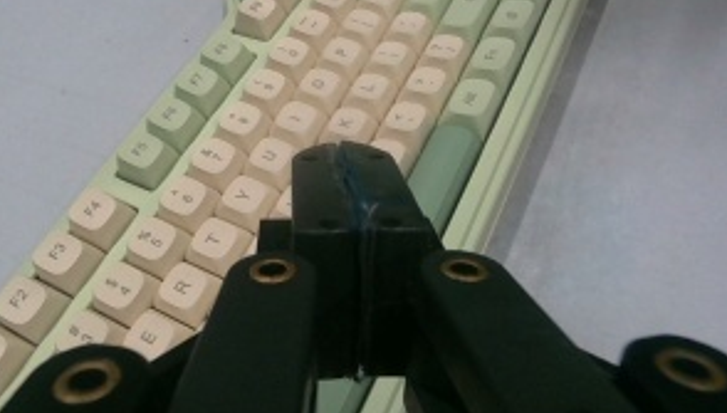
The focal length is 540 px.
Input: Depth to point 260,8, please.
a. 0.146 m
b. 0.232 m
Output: b.
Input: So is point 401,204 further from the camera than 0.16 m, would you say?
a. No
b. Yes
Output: a.
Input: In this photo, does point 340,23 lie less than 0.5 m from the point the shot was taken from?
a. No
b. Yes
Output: b.
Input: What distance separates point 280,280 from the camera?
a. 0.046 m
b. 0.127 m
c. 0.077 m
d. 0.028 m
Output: c.
